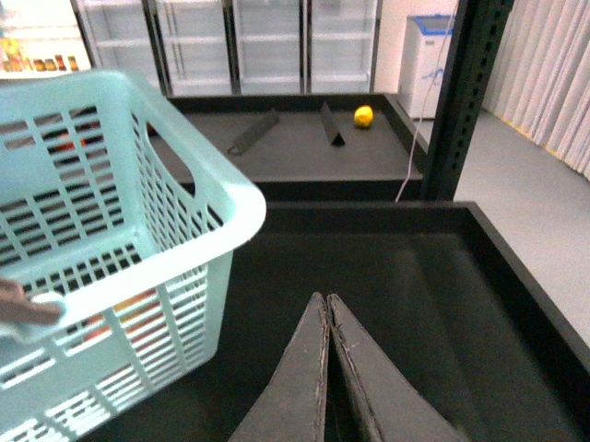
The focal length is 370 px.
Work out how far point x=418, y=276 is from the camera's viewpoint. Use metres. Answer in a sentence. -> Point x=418, y=276 lies at roughly 0.691 metres from the camera.
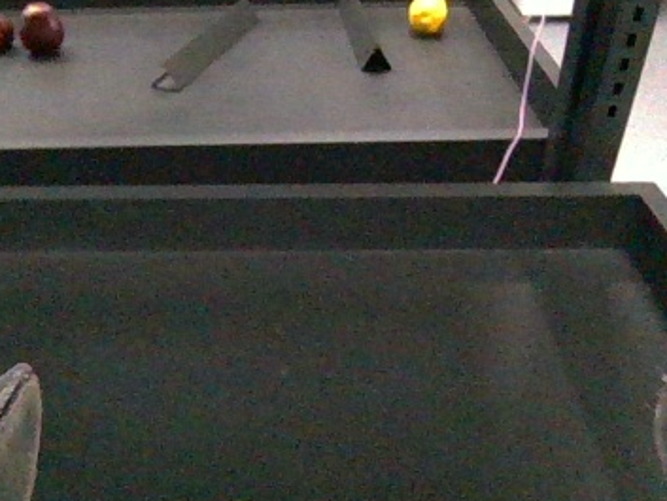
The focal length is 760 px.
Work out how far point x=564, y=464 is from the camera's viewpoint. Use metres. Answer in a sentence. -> Point x=564, y=464 lies at roughly 0.594 metres from the camera.
